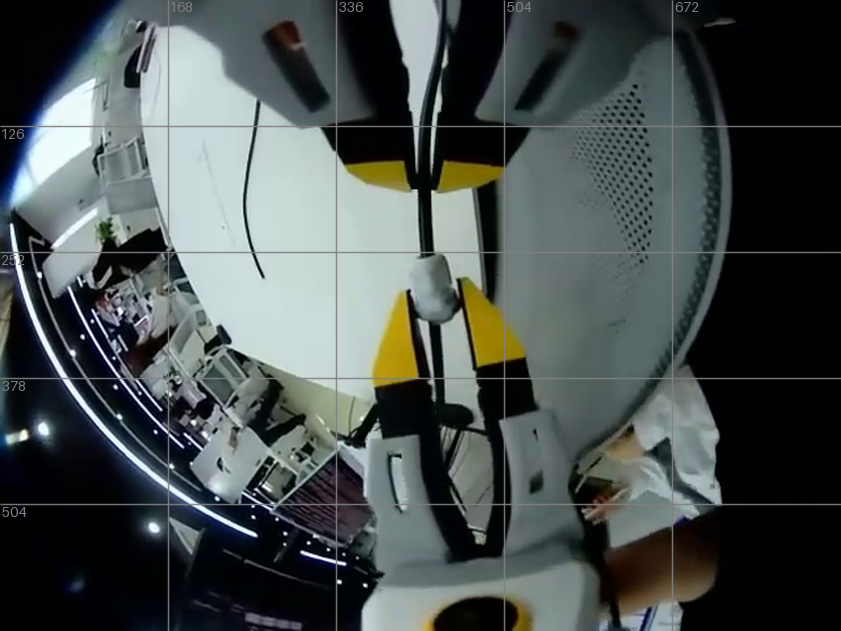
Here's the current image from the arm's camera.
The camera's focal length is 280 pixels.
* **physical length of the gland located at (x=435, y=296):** 3.1 cm.
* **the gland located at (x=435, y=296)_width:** 1.9 cm.
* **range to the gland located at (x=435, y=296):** 12.0 cm.
